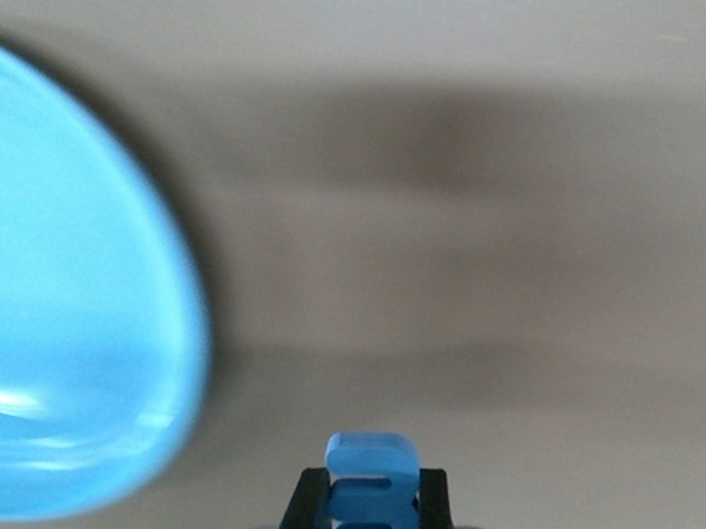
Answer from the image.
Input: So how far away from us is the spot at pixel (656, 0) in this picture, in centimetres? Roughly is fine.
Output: 17
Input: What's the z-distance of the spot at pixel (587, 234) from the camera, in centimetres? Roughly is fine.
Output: 20
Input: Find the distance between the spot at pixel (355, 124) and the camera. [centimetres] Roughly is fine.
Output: 20
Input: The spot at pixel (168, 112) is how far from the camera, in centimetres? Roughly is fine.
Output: 20
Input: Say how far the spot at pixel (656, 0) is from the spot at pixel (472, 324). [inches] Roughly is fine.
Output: 5
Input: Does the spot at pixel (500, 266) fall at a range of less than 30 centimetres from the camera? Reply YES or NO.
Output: YES
